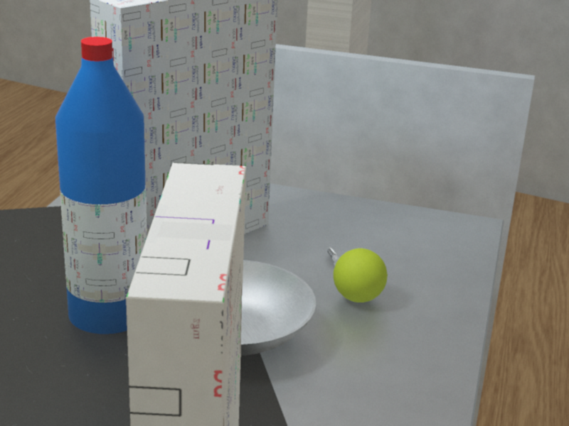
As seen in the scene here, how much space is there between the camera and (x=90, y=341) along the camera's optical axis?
3.286 feet

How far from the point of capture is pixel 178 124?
109.1 cm

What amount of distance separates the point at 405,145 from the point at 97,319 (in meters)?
0.621

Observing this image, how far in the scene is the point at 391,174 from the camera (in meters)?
1.471

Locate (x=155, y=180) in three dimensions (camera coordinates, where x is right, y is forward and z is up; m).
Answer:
(-0.150, 1.096, 0.038)

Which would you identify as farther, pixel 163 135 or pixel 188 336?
pixel 163 135

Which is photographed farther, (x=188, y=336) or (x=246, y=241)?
(x=246, y=241)

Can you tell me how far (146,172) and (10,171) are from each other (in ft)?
7.851

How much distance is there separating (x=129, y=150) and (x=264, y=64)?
27.9 centimetres

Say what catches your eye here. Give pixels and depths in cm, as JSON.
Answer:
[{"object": "bottle", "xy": [101, 190], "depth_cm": 94.1}]

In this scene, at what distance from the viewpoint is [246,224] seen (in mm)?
1234

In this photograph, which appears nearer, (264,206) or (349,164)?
(264,206)

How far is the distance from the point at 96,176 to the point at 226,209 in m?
0.336

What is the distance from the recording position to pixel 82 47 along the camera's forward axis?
2.991ft

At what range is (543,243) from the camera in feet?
9.887

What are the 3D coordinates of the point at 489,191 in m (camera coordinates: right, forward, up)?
(0.313, 1.439, 0.033)

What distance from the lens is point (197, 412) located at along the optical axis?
56.3 cm

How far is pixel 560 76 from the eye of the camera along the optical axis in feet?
10.313
